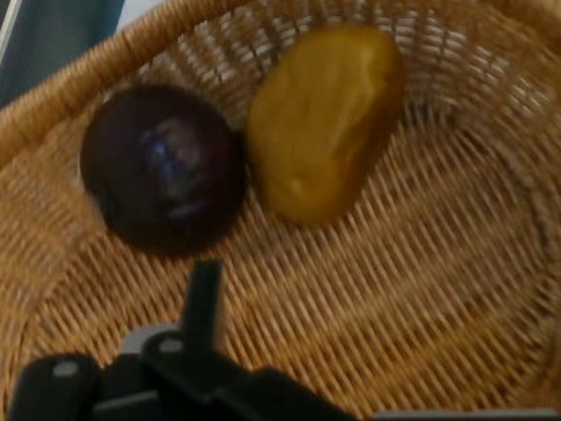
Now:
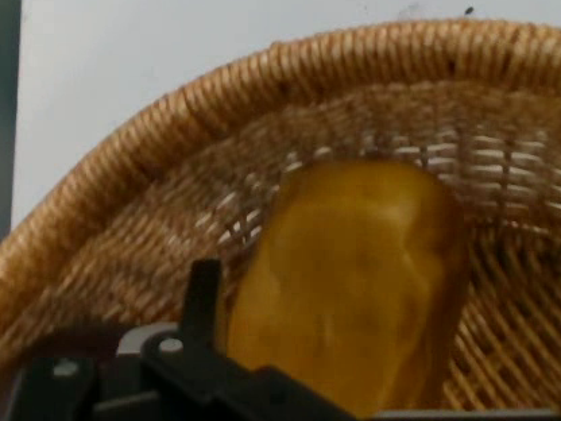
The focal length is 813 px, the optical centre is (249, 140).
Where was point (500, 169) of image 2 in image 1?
[439, 49]
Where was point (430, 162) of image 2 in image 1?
[396, 38]
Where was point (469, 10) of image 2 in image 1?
out of view
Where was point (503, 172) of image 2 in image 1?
[440, 51]
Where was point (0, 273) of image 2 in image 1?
[128, 38]
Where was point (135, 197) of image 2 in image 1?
[214, 18]
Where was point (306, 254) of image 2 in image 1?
[309, 63]
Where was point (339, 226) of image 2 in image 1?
[332, 50]
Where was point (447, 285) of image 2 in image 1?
[385, 97]
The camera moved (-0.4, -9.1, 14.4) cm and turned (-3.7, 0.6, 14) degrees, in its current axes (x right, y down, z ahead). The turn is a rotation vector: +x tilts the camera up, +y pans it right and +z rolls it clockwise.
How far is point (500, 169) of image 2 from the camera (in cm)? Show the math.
Same point in image 1: (439, 49)
Lens distortion: small
Corrected for the turn = (439, 49) rotated by (3.7, -0.6, -14) degrees = (398, -47)
Disparity in y = -47 - 169 = -216 px
Pixels from centre = -47 - 140 = -187 px
Depth = (focal length * move down - pixels from centre * move ahead) / disparity = (813 * (-9.1) - (-187) * 14.4) / (-216) = (-7398.3 - (-2692.8)) / (-216) = -4705.5 / (-216) = 21.8 cm
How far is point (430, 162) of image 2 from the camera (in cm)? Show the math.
Same point in image 1: (396, 38)
Lens distortion: small
Corrected for the turn = (396, 38) rotated by (3.7, -0.6, -14) degrees = (353, -47)
Disparity in y = -47 - 162 = -209 px
Pixels from centre = -47 - 140 = -187 px
Depth = (focal length * move down - pixels from centre * move ahead) / disparity = (813 * (-9.1) - (-187) * 14.4) / (-209) = (-7398.3 - (-2692.8)) / (-209) = -4705.5 / (-209) = 22.5 cm
